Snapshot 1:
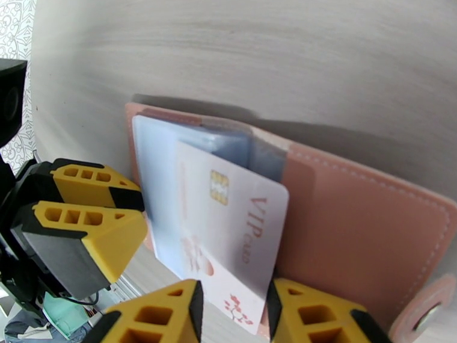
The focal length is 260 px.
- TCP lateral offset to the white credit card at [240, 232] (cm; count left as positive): +0.2
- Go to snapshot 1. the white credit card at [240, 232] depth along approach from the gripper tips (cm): 0.9
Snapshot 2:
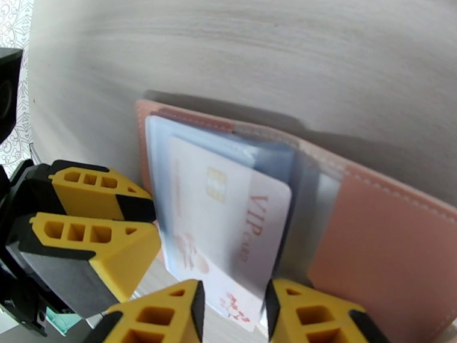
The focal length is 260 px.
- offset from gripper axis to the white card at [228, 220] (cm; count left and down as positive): (+0.6, -2.5)
